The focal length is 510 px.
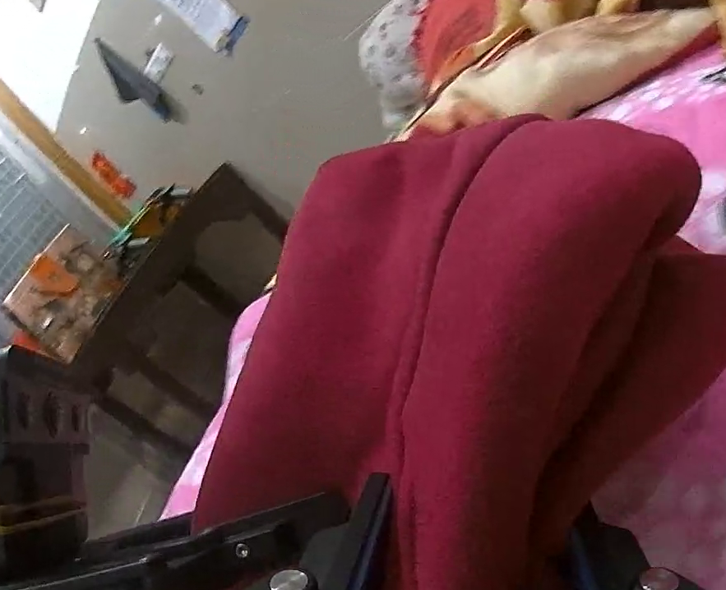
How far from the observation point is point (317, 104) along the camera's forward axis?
5.209 ft

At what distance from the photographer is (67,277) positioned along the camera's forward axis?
6.454 feet

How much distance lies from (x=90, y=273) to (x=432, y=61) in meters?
1.843

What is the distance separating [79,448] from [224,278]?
7.882 ft

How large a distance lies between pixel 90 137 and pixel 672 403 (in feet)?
8.883

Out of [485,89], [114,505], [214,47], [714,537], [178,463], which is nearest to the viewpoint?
[714,537]

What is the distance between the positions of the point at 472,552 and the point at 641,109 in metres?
0.292

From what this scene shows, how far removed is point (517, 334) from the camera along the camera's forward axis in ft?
0.279

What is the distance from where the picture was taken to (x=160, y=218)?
1921 mm

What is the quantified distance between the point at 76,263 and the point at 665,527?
2380mm

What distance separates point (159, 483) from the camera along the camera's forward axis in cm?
230.8

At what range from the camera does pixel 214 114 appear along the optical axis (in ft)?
5.885

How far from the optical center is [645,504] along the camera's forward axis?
159mm

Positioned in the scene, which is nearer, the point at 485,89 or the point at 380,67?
the point at 485,89

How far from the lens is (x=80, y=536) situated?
7.24 inches

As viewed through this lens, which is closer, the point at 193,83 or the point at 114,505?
the point at 193,83

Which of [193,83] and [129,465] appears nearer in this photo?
[193,83]

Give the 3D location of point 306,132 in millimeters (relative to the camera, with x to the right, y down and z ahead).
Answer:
(-214, -562, 1697)

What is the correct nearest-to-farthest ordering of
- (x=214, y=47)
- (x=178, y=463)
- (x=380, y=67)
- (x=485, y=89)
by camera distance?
(x=485, y=89), (x=380, y=67), (x=214, y=47), (x=178, y=463)

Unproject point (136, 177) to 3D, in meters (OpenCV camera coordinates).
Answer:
(-1.129, -0.591, 2.274)

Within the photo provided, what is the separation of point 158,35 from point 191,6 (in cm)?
22.0

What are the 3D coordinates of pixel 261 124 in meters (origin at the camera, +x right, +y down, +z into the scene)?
(-0.385, -0.615, 1.745)

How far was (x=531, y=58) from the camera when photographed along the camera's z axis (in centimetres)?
34.1
